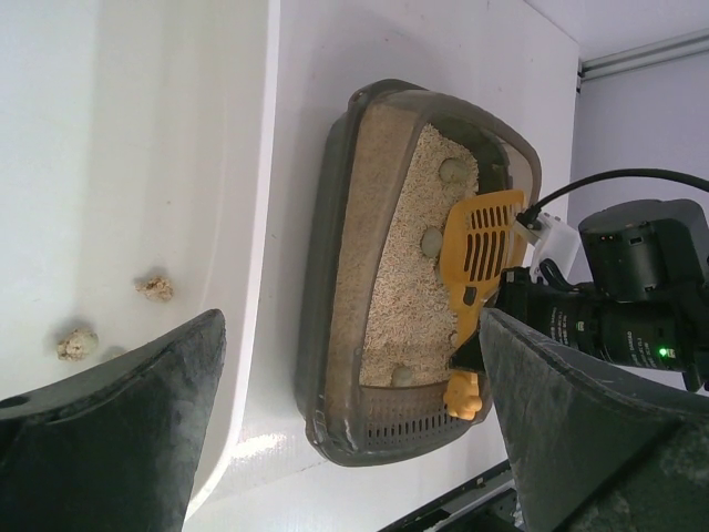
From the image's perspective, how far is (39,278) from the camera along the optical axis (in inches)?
10.68

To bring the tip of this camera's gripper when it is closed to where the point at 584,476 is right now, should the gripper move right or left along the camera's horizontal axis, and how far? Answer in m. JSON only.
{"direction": "right", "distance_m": 0.045}

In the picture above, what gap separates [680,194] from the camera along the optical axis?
0.715 metres

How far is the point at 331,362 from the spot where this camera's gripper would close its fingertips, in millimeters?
209

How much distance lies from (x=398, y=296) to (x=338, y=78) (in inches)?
9.10

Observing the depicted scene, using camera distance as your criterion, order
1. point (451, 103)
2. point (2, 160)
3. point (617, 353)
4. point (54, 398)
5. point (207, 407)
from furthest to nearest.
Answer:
point (451, 103)
point (617, 353)
point (2, 160)
point (207, 407)
point (54, 398)

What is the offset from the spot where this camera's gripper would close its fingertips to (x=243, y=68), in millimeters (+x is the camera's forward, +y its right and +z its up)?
(136, -74, 151)

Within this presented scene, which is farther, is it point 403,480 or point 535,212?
point 403,480

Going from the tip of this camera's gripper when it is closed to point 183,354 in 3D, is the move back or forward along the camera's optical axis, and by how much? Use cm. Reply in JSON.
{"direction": "back", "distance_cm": 3.5}

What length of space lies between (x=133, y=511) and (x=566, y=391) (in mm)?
93

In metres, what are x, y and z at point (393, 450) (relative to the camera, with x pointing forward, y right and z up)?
(0.397, 0.033, -0.170)

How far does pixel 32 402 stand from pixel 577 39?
0.881 meters

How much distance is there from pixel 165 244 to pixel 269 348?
0.130 metres

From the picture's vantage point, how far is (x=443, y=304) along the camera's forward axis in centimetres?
51.4

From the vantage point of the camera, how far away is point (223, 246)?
0.296m

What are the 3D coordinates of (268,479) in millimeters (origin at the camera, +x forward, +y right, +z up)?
(398, -83, -197)

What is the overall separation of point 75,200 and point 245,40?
0.503ft

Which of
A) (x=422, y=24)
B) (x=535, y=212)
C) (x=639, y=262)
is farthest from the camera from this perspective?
(x=422, y=24)

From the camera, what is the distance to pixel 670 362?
11.44 inches

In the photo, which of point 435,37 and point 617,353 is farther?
point 435,37

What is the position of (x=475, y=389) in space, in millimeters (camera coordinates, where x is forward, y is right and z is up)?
(430, 118, -123)

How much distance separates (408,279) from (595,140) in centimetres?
58.0

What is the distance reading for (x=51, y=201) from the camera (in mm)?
272

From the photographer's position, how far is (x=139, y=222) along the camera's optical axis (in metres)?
0.307

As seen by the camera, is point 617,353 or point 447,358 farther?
point 447,358

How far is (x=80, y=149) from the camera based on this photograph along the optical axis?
0.280 metres

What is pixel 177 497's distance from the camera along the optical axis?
11.0 centimetres
